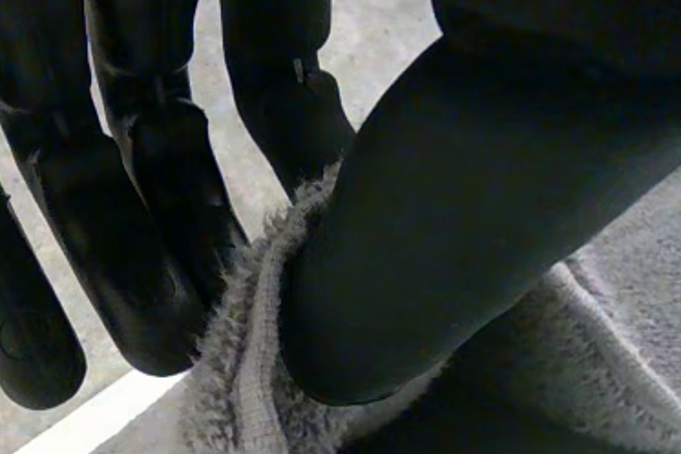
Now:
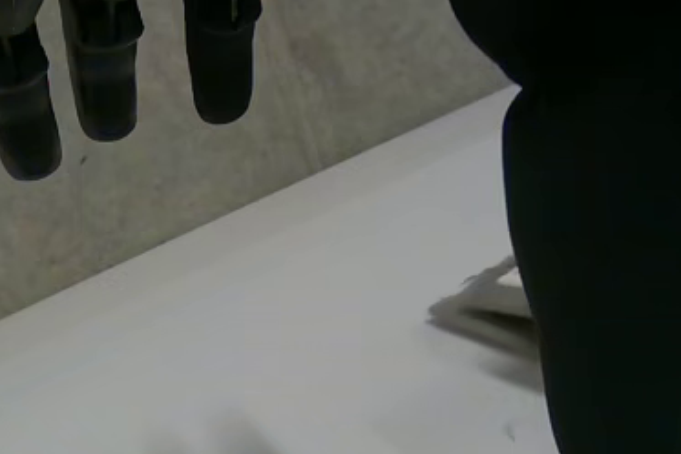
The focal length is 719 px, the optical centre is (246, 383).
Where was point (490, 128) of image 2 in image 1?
hidden
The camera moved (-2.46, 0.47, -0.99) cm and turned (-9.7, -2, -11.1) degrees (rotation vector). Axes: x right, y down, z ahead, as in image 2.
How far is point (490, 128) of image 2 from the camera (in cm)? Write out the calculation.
In image 1: hidden, so can't triangulate
Depth ≈ 59.6 cm
